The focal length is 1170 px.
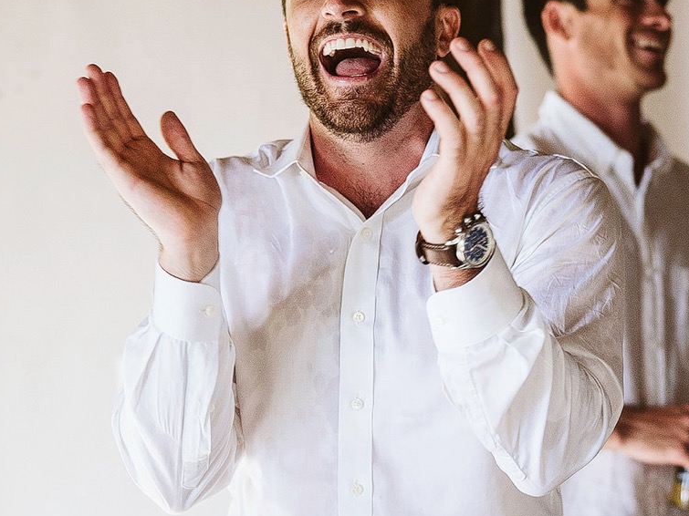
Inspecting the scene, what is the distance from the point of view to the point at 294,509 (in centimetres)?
156

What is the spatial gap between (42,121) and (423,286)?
3.40ft

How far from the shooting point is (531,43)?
2.52 m

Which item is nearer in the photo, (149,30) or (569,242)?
(569,242)

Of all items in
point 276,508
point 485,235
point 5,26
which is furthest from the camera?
point 5,26

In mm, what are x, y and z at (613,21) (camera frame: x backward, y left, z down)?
(-2443, -565, -497)

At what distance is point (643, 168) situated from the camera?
2.41 m

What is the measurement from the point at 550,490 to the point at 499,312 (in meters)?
0.38

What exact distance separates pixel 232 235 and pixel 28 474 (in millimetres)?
904

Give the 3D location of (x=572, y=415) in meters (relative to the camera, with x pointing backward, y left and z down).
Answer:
(-1.37, -0.27, 0.18)

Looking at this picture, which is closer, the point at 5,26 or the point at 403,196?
the point at 403,196

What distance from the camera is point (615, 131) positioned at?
241cm

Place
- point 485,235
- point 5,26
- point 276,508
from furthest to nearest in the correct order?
point 5,26
point 276,508
point 485,235

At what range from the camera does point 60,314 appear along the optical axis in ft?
7.61

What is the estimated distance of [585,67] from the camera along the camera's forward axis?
2.43 meters

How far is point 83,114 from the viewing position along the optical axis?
1.46 meters

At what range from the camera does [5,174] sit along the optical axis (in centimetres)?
230

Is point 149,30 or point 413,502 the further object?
point 149,30

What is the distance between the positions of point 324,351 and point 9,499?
1.00m

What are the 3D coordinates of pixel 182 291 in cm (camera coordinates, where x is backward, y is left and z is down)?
(-145, 20, 4)

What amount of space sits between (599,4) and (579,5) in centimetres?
4

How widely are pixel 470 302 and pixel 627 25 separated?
1340mm

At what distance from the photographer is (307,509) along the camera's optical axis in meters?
1.56
